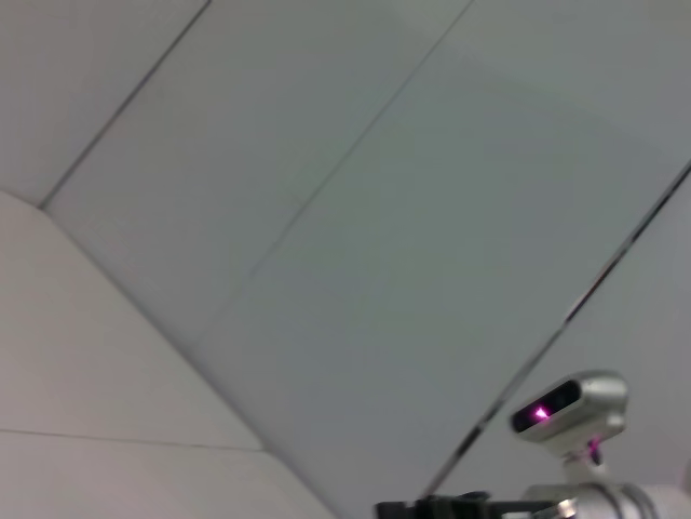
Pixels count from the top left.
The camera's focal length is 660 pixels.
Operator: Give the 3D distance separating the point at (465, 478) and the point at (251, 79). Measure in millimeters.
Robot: 662 millimeters.
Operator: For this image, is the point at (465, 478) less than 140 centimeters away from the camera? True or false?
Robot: True.
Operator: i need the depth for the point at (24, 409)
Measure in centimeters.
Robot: 51.7 centimeters.
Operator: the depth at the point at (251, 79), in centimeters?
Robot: 103.2 centimeters.
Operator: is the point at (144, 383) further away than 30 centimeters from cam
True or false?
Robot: True.
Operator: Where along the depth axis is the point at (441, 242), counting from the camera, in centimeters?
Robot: 86.5 centimeters.
